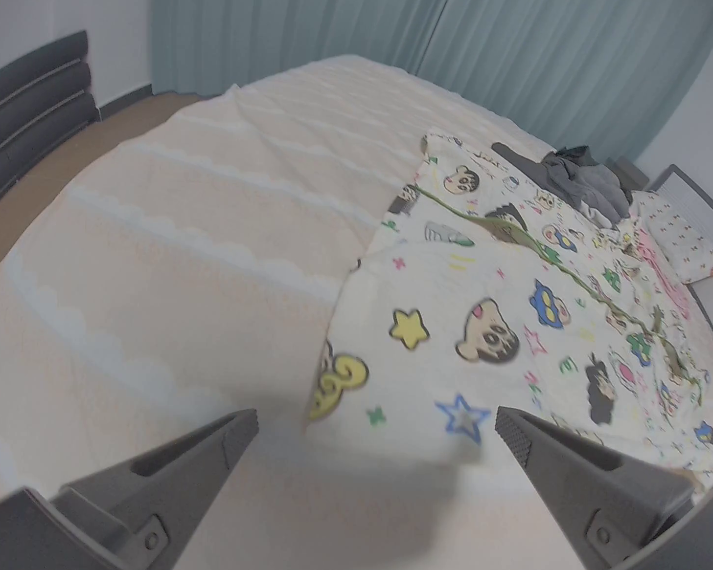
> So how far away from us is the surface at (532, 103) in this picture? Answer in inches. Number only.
41.3
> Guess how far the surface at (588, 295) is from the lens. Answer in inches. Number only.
8.1
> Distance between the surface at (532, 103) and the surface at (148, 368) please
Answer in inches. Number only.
70.9
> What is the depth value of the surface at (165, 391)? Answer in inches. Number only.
3.3
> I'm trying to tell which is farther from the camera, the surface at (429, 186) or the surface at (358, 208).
surface at (429, 186)
